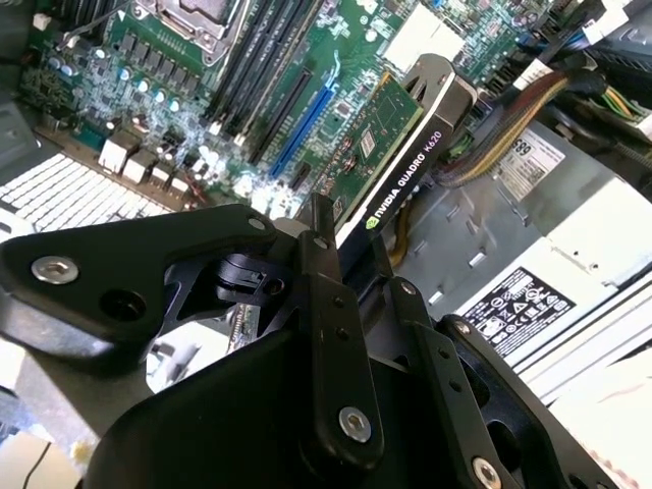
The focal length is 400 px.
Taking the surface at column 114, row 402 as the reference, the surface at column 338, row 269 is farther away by 4.6 centimeters.
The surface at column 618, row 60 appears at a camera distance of 25.9 centimeters.
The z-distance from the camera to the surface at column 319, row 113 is 32.6 centimeters.
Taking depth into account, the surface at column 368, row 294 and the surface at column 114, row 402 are 8.4 centimeters apart.
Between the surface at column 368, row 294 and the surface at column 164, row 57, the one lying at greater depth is the surface at column 164, row 57.
